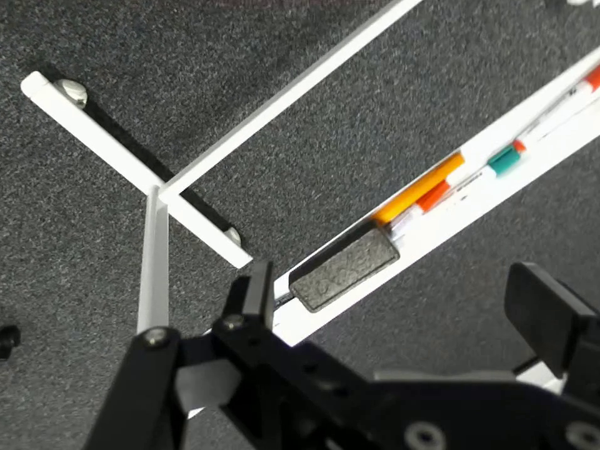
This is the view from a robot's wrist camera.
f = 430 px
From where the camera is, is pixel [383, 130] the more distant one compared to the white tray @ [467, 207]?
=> Yes.
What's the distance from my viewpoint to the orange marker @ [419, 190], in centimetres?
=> 47.6 centimetres or so.
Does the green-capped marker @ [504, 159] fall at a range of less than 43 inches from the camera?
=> Yes.
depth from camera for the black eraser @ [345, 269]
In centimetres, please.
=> The camera is 47.3 centimetres from the black eraser @ [345, 269].
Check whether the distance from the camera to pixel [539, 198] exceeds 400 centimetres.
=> No.
